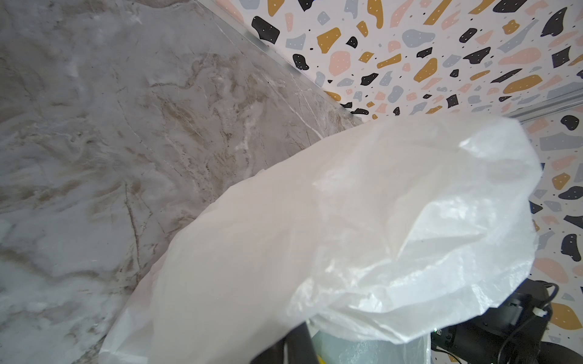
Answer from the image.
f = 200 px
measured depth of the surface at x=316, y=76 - 0.508 metres
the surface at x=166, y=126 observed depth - 0.263 metres
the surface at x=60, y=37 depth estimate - 0.211 metres
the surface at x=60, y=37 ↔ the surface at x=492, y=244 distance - 0.380 metres
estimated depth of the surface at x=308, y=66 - 0.481 metres
